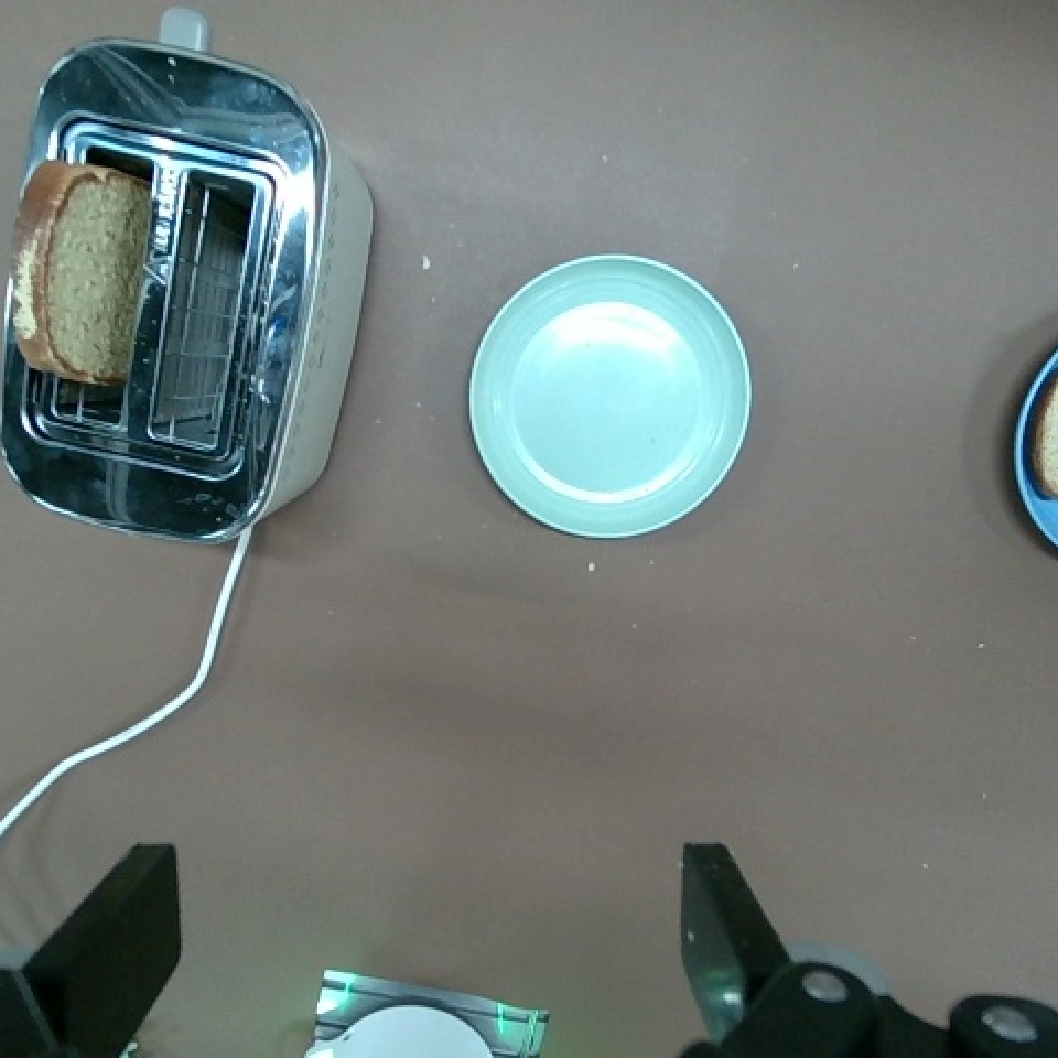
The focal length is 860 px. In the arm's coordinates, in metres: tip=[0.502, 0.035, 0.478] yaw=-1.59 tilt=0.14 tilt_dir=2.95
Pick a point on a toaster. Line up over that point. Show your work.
Toaster: at (212, 435)
Going straight down, the gripper lands at: (489, 478)
Error right in the image: about -0.147 m
Error up in the image: about 0.051 m
Image right, in the arm's axes = (cos(yaw), sin(yaw)) = (cos(-1.59), sin(-1.59)) = (-0.019, -1.000)
Image up, in the arm's axes = (-sin(yaw), cos(yaw)) = (1.000, -0.019)
Move = error right * image right + error up * image up = -0.147 * (-0.019, -1.000) + 0.051 * (1.000, -0.019) = (0.054, 0.146) m
New position = tip + move = (0.502, 0.035) + (0.054, 0.146) = (0.556, 0.181) m
Distance to move = sqrt(0.054^2 + 0.146^2) = 0.156 m
Lined up before moving (within 0.02 m)? 0.156 >= 0.02, so no
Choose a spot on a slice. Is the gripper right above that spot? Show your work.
Slice: at (80, 225)
Going straight down, the gripper lands at: (489, 478)
Error right in the image: about -0.187 m
Error up in the image: about 0.155 m
Image right, in the arm's axes = (cos(yaw), sin(yaw)) = (cos(-1.59), sin(-1.59)) = (-0.019, -1.000)
Image up, in the arm's axes = (-sin(yaw), cos(yaw)) = (1.000, -0.019)
Move = error right * image right + error up * image up = -0.187 * (-0.019, -1.000) + 0.155 * (1.000, -0.019) = (0.159, 0.184) m
New position = tip + move = (0.502, 0.035) + (0.159, 0.184) = (0.661, 0.219) m
Distance to move = sqrt(0.159^2 + 0.184^2) = 0.243 m
Lined up (within 0.02 m)? 0.243 >= 0.02, so no
